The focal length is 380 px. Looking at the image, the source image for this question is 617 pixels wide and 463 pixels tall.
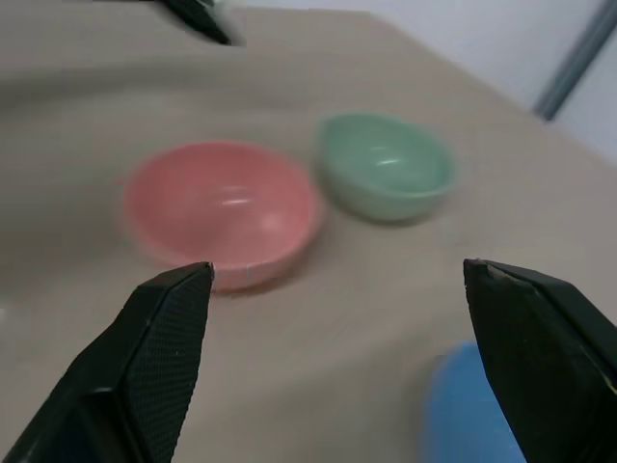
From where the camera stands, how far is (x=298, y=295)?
0.274 meters

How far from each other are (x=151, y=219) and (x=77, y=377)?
223mm

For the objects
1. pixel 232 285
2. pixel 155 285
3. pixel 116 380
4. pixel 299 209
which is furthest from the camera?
pixel 299 209

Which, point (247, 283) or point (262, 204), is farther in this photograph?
point (262, 204)

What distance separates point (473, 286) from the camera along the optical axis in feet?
0.314

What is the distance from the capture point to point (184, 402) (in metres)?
0.079

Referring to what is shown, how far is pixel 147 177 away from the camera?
26.6 centimetres

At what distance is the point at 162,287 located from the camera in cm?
7.5

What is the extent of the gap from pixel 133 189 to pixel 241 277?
94 mm

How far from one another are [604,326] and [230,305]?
22.1 cm

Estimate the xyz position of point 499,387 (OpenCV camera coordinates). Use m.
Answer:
(0.042, 0.033, 0.081)

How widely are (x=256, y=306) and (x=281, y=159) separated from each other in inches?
4.85

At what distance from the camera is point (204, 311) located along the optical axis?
0.315 feet

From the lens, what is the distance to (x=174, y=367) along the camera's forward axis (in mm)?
73

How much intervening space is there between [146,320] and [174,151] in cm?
23.9

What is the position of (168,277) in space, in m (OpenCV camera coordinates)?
(-0.030, 0.010, 0.085)

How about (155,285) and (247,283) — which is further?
(247,283)

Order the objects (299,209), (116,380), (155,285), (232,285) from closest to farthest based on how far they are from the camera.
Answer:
(116,380)
(155,285)
(232,285)
(299,209)

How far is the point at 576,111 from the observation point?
30.48 inches

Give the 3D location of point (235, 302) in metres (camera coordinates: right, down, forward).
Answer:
(-0.046, 0.049, 0.261)

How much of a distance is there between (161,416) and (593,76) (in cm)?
96.7

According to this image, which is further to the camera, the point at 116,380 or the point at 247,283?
the point at 247,283

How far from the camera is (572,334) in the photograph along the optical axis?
0.063 m
